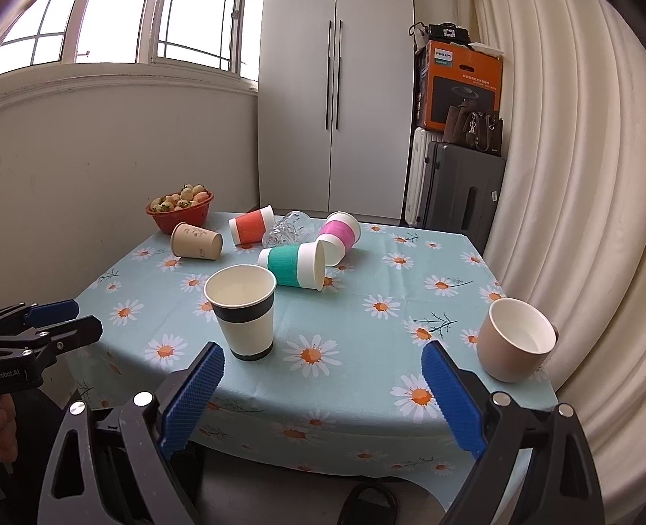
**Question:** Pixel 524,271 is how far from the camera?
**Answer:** about 90.0 cm

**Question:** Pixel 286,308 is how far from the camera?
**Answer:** about 36.6 cm

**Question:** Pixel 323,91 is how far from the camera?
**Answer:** about 141.6 cm

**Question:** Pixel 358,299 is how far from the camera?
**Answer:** about 38.7 cm

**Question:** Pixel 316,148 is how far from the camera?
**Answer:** about 161.3 cm

